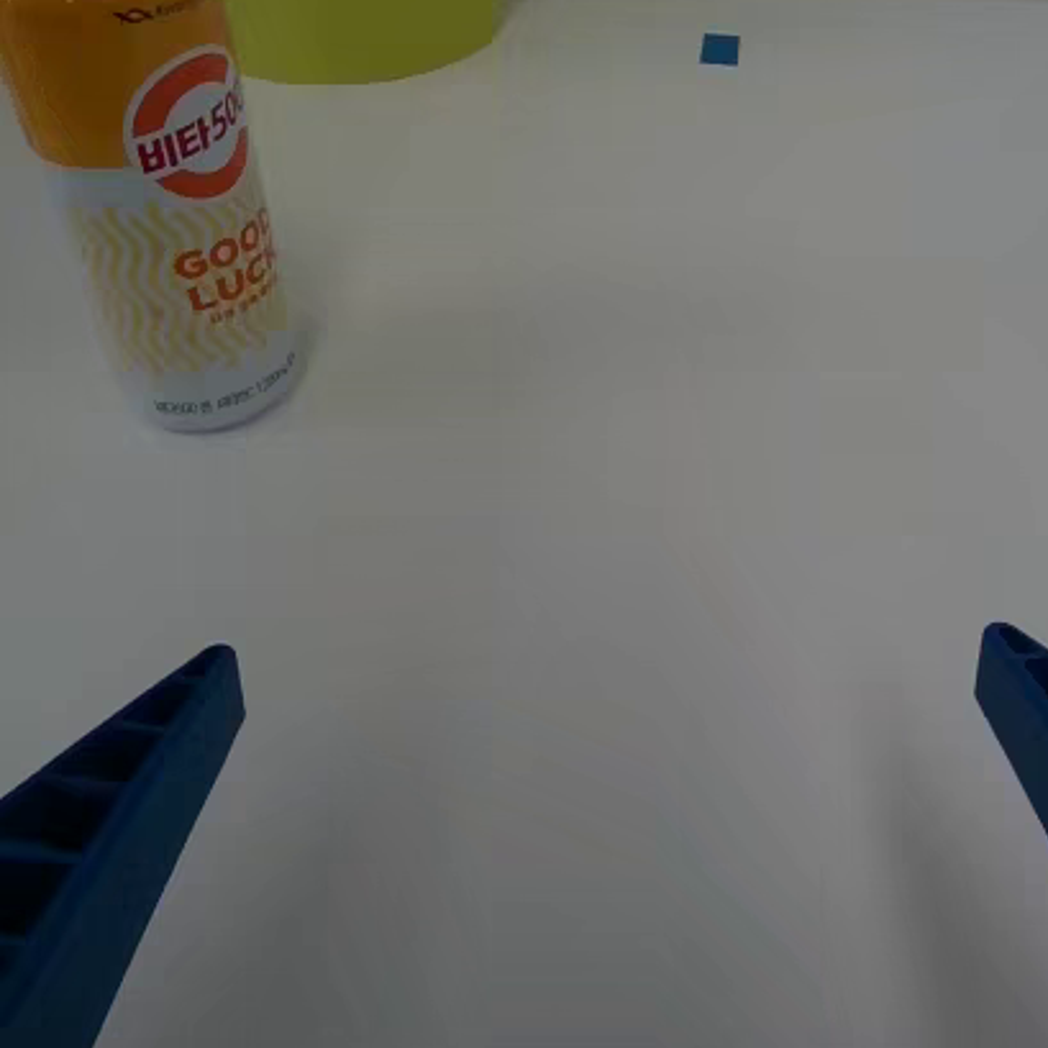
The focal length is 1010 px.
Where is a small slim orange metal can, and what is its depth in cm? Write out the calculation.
Location: (178, 165)
Edge pixels: (53, 183), (251, 139)
Span in the image = √((251 − 53)² + (183 − 139)²) = 203 px
True span ≈ 4.6 cm
Distance from the camera = focal length × true span ÷ span in the image = 1010 × 4.6 ÷ 203 = 22.9 cm
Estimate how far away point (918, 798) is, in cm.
21.0
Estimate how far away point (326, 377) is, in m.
0.308
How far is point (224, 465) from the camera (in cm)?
27.9
